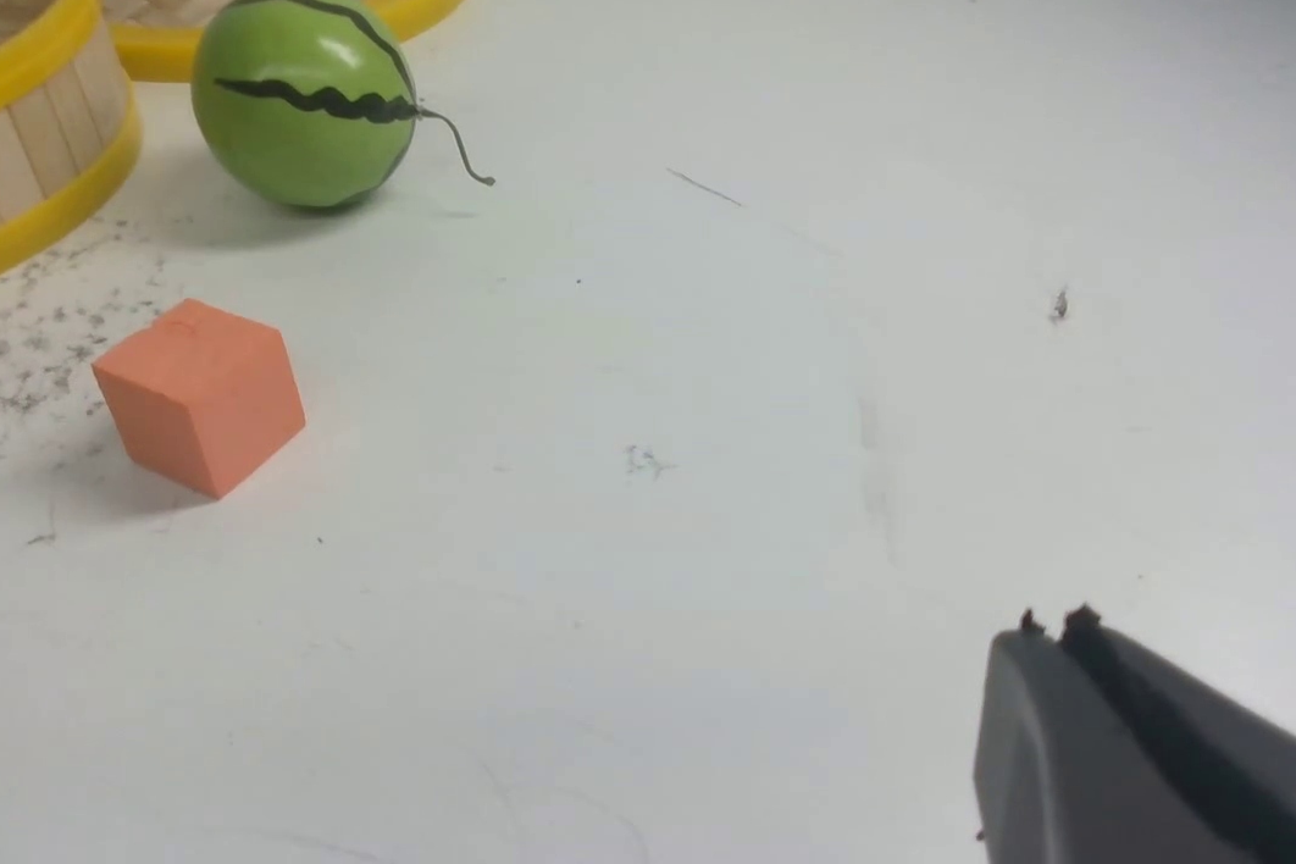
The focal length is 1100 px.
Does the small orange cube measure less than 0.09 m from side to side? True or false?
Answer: True
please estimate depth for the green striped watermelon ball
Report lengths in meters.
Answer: 0.36 m
